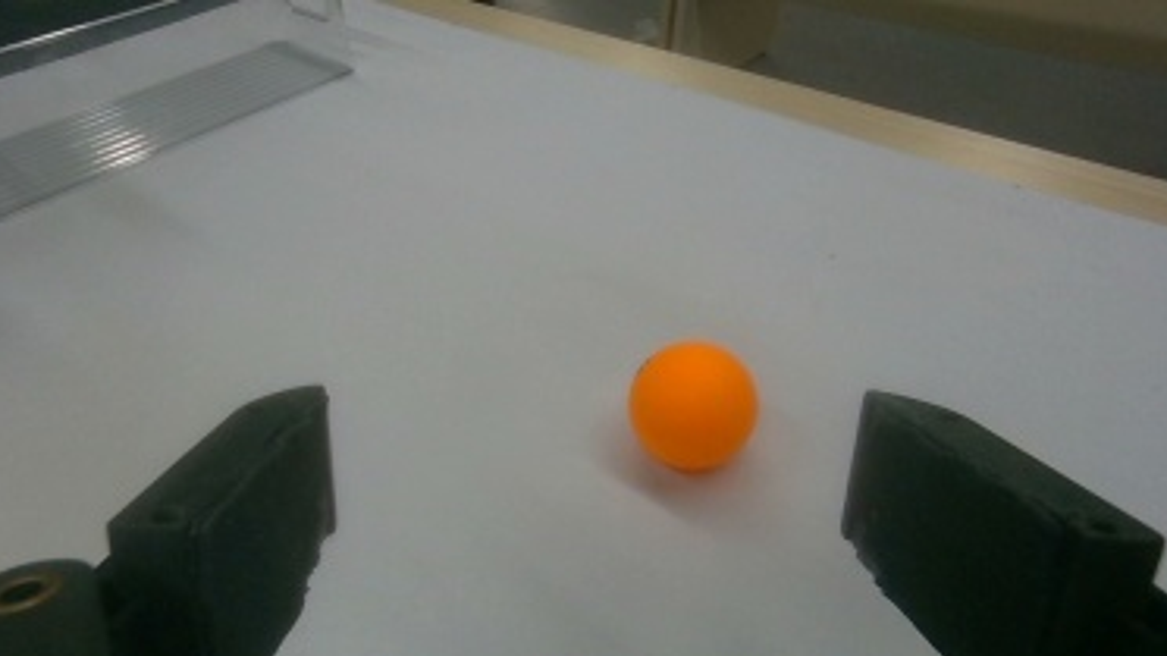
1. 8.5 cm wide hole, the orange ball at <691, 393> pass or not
yes
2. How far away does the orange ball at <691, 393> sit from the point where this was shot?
20.5 cm
